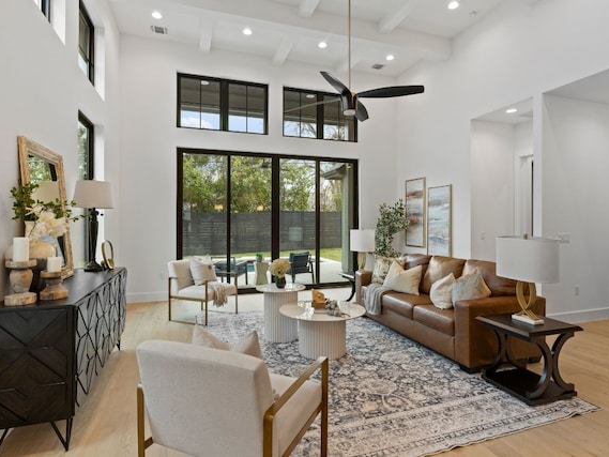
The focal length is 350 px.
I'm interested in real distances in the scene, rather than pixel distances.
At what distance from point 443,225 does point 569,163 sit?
2121 millimetres

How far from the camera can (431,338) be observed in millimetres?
3557

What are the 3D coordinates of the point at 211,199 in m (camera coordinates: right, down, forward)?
(-1.72, -0.54, 6.56)

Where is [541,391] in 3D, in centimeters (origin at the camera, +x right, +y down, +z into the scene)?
(177, 122, 264)

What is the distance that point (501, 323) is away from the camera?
113 inches

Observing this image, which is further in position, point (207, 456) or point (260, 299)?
point (260, 299)

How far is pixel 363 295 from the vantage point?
484 cm

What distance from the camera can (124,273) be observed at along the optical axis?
390 cm

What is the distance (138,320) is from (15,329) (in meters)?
3.02

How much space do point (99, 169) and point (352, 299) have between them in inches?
174

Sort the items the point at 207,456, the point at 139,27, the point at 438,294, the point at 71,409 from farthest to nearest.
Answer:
the point at 139,27
the point at 438,294
the point at 71,409
the point at 207,456

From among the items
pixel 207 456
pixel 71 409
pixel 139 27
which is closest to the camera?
pixel 207 456

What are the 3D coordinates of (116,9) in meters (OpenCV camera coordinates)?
(-2.79, -3.25, 5.24)

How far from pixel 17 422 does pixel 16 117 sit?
202 centimetres

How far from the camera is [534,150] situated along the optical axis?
15.5 feet

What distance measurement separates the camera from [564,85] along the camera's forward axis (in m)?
4.34

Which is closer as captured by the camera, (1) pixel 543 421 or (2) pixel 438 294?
(1) pixel 543 421

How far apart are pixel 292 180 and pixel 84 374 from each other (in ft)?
17.4

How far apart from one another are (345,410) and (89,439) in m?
1.69

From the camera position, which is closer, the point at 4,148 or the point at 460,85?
the point at 4,148

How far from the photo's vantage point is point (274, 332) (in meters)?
4.02

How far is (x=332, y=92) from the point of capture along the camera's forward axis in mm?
7321

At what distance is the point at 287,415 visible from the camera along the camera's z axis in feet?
5.61
